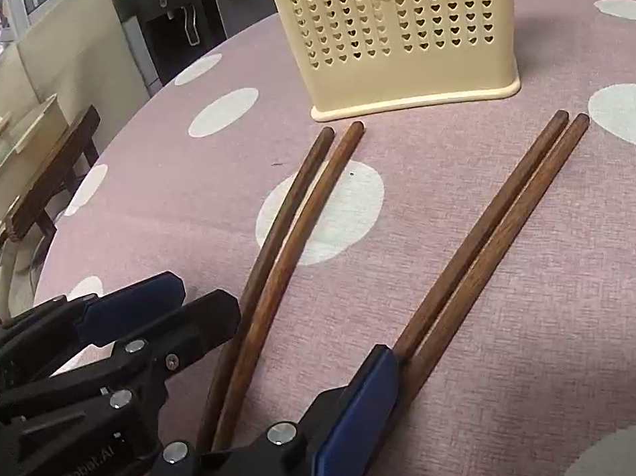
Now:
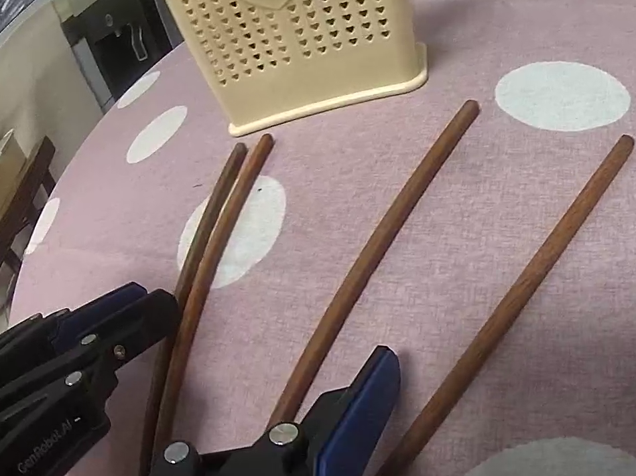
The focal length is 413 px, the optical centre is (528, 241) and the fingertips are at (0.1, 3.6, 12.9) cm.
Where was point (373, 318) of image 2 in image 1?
[487, 304]
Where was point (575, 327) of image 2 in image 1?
out of view
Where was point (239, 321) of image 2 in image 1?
[332, 299]
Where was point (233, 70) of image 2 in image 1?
[328, 54]
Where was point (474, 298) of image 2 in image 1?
[587, 291]
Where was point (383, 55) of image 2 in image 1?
[483, 59]
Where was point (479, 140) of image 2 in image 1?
[580, 150]
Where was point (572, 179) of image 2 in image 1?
out of view
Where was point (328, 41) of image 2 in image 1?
[431, 39]
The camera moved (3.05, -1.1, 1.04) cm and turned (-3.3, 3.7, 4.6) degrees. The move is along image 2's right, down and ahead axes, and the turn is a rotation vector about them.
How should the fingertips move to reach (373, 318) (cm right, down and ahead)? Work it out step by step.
Same point in image 1: (487, 304)
Lens distortion: too large to triangulate
Estimated depth ≈ 13.2 cm
Right of the camera ≈ -5.3 cm
Down from the camera ≈ 2.6 cm
Offset = (right, down, depth) - fingertips = (-5.3, 2.6, 13.2) - (0.1, 3.6, 12.9) = (-5.4, -1.0, 0.3) cm
Would closing now pinch that exact spot? no
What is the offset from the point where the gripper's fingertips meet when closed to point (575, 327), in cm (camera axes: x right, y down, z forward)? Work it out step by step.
Same point in image 1: out of view, so can't triangulate
Estimated depth ≈ 12.9 cm
Right of the camera = (x - centre x) × depth / focal length = (575 - 528) × 12.9 / 413 = 1.5 cm
Down from the camera = (y - centre y) × depth / focal length = (327 - 241) × 12.9 / 413 = 2.7 cm
Offset = (right, down, depth) - fingertips = (1.5, 2.7, 12.9) - (0.1, 3.6, 12.9) = (1.4, -0.9, 0.0) cm
Would closing now pinch that exact spot? yes
